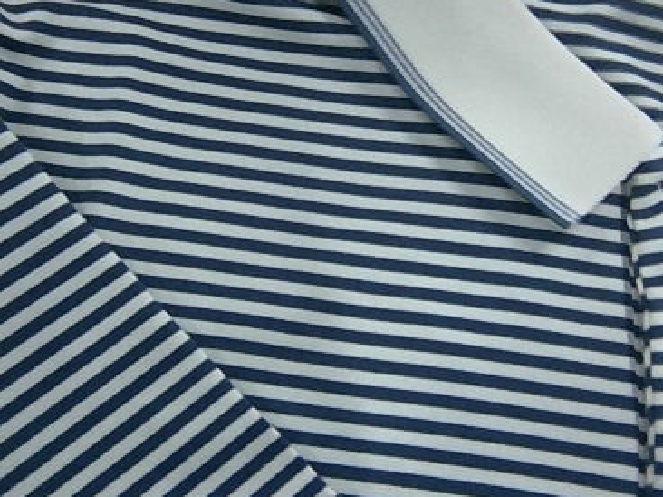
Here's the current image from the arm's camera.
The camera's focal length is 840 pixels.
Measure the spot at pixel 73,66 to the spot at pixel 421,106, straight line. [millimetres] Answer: 91 mm
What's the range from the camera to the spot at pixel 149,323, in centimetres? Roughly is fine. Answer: 20 cm
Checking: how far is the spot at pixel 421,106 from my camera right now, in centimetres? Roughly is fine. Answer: 22 cm
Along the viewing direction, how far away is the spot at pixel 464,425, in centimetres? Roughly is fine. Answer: 20 cm
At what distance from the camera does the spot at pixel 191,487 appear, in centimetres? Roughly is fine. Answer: 19 cm
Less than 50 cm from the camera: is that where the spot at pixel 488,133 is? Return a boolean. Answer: True
